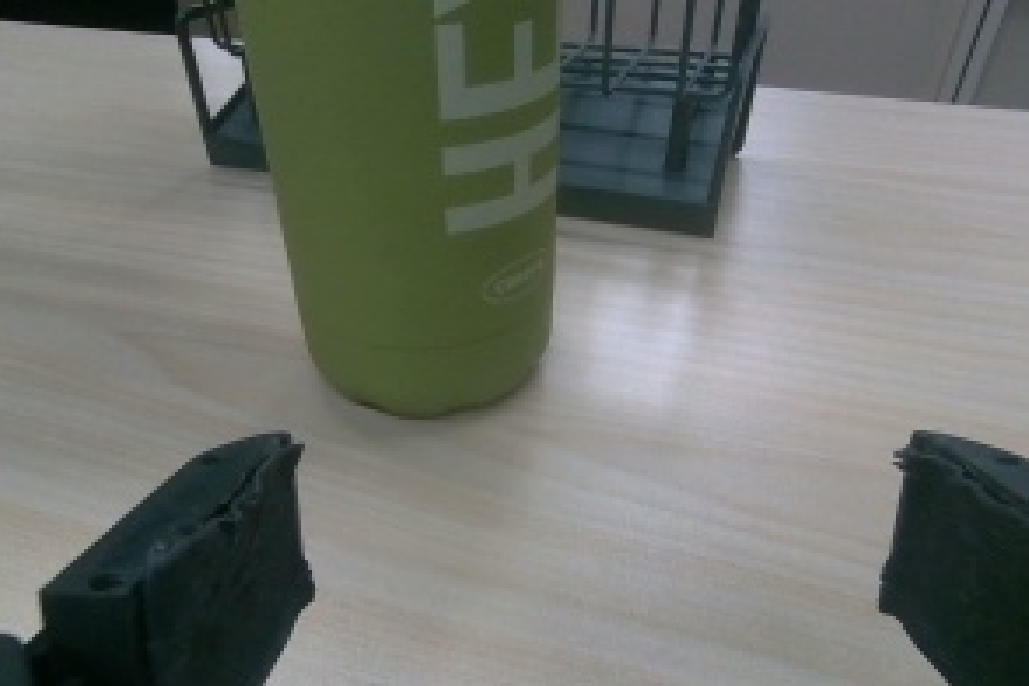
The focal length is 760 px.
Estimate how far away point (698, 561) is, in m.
0.166
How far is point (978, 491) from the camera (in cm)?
8.2
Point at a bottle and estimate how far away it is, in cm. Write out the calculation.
Position in the image: (421, 194)
Edges: (278, 210), (554, 210)
Apparent size = 554 - 278 = 276 px
Actual size ~ 6.5 cm
Depth = focal length * actual size / apparent size = 760 * 6.5 / 276 = 17.9 cm
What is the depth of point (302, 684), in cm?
14.2
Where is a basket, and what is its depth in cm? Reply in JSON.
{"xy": [659, 166], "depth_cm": 29.7}
